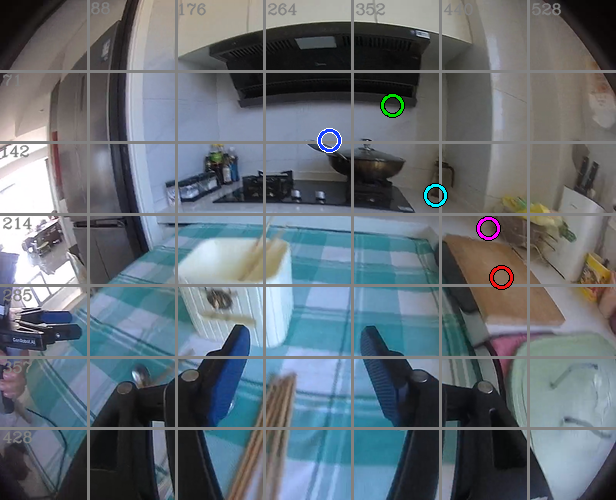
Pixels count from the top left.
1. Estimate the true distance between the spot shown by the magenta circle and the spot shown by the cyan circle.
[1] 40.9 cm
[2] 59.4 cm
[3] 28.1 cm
1
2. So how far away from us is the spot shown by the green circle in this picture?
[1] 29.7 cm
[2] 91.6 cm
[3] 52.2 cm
2
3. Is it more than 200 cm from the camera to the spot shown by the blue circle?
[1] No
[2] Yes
1
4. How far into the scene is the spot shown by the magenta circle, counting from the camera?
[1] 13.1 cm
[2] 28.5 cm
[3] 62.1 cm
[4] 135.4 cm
3
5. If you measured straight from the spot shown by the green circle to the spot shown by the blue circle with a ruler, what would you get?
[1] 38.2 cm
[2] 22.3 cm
1
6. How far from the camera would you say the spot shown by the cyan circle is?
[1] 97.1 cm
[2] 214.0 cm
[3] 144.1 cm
1
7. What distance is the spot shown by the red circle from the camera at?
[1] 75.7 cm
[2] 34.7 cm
2
